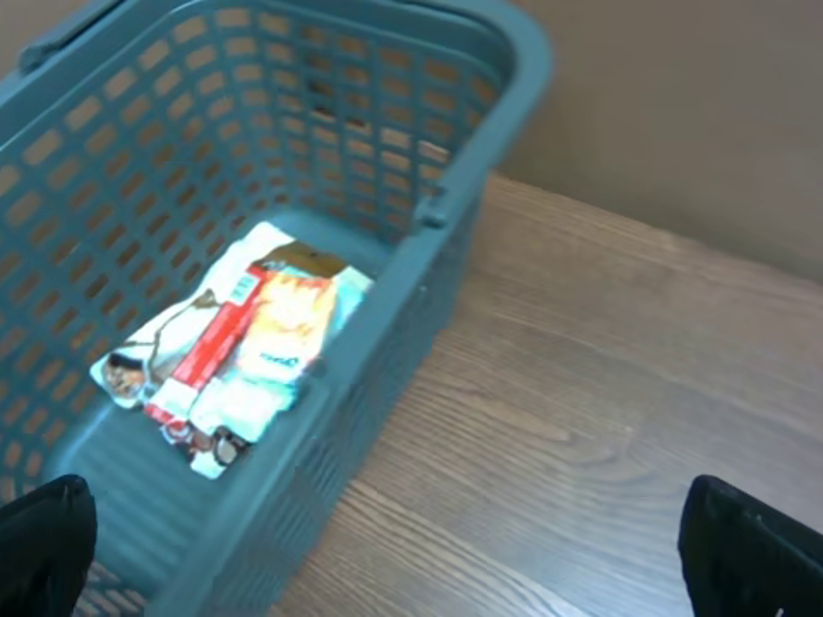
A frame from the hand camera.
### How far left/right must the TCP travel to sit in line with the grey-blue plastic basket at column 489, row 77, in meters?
0.068m right

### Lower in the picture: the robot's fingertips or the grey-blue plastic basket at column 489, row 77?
the robot's fingertips

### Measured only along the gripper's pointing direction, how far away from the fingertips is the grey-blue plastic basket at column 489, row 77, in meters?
0.300m

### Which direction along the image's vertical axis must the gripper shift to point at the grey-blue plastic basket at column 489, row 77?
up

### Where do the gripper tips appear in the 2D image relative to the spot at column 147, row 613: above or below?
above

